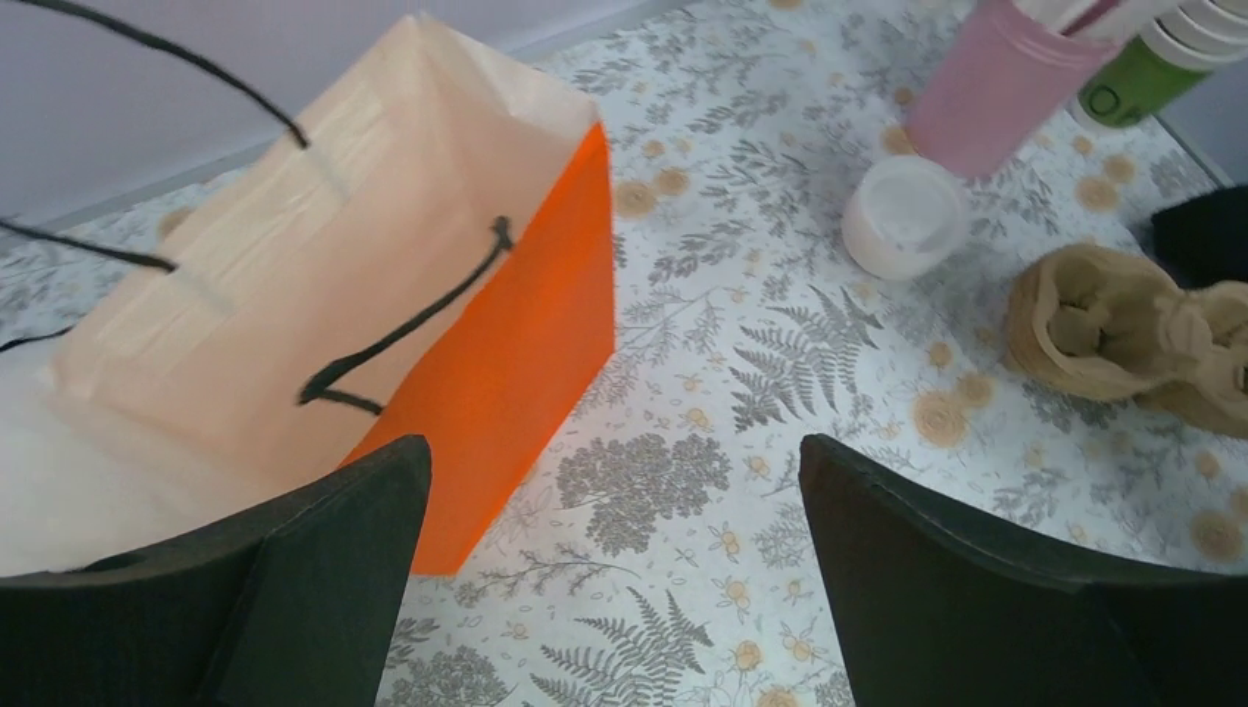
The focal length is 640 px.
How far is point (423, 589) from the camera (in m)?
0.45
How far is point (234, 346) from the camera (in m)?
0.29
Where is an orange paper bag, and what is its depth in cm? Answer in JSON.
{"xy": [434, 214], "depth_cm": 37.1}
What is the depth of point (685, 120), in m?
0.59
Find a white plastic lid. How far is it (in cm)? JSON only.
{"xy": [902, 221], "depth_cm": 51.4}
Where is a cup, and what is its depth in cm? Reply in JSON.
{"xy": [1016, 67], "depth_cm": 46.6}
